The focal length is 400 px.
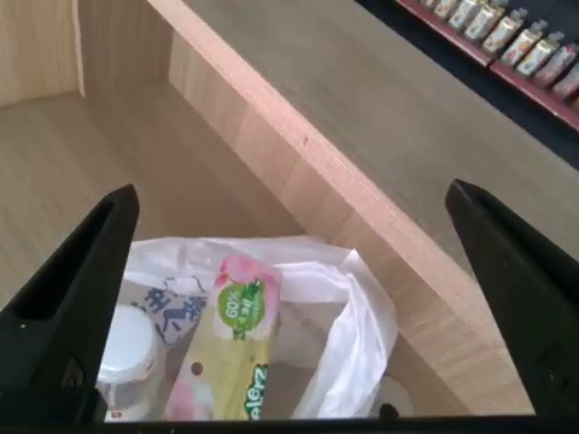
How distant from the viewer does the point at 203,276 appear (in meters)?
0.304

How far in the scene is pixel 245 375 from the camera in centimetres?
26.0

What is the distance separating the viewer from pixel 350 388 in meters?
0.263

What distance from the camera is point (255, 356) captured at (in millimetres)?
268

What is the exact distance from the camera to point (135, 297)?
374 mm
